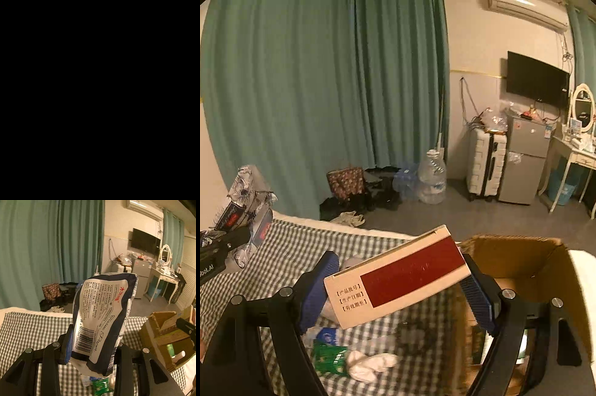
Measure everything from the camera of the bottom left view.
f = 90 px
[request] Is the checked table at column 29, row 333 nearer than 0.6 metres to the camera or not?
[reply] Yes
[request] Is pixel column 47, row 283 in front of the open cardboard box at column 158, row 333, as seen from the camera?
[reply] No
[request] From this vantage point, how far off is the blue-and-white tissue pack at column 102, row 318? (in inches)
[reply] ~4 inches
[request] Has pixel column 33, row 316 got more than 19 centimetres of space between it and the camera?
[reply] Yes
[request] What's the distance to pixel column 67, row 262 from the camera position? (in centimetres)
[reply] ~180 centimetres
